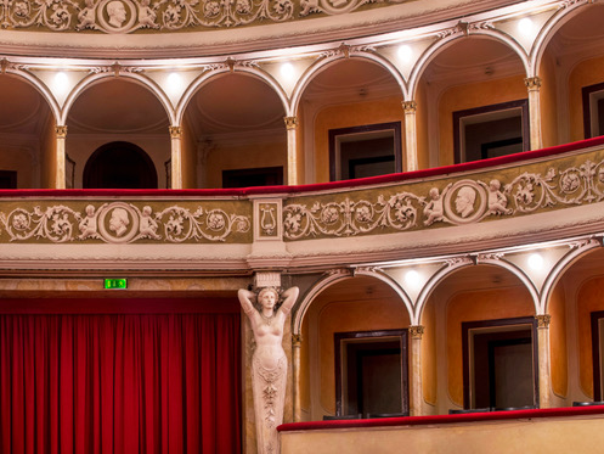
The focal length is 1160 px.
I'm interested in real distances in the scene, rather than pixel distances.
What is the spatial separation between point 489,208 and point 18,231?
6.47 m

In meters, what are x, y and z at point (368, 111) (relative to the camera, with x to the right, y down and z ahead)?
(1.06, -1.88, 19.64)

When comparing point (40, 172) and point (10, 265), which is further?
point (40, 172)

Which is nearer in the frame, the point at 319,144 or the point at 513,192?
the point at 513,192

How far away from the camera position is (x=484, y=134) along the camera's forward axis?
19253mm

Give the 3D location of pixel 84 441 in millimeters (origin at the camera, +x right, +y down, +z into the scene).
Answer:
(-3179, 3147, 16732)

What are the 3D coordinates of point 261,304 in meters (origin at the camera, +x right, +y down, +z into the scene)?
(-0.56, 1.07, 16.10)

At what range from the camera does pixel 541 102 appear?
57.1ft

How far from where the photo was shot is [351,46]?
18.0m

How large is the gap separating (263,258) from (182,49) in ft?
12.1

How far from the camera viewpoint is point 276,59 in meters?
18.2

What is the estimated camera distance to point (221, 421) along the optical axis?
17038mm

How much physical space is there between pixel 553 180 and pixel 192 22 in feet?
19.6

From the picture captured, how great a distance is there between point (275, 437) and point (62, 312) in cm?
374

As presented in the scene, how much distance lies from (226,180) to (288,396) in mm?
4965

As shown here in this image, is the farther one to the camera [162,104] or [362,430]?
[162,104]

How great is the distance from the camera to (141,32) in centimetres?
1796

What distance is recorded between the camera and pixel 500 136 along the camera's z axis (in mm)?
19176

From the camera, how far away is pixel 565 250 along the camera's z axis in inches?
625

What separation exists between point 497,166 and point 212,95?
16.4 ft

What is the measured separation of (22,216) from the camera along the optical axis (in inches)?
640
